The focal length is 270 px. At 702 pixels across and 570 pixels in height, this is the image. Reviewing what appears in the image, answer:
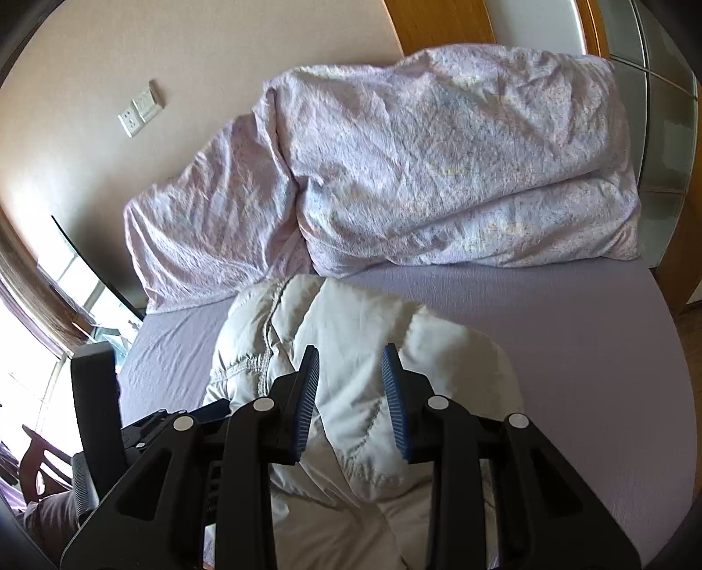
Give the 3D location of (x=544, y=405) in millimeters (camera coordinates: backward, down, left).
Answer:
(-200, 122, -197)

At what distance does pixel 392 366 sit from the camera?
101 millimetres

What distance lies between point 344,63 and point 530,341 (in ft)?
1.588

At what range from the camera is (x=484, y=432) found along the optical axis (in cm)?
6.6

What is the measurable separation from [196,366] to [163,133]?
544 millimetres

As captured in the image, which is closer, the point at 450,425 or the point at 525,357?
the point at 450,425

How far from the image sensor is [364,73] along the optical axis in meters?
0.286

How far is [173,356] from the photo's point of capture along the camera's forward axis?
477 mm

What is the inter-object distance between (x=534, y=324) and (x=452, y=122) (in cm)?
26.0

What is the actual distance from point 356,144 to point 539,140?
0.243 meters

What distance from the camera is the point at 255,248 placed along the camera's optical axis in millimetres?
448

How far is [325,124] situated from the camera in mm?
326

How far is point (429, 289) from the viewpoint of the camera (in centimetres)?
36.0

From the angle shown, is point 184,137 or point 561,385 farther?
point 184,137

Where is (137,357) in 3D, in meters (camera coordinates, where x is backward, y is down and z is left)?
(-0.537, 0.195, 0.572)

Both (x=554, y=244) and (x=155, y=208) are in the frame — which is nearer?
(x=554, y=244)

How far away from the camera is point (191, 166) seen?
41.4 cm

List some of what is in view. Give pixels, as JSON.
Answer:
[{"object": "white wall socket plate", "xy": [141, 112]}]
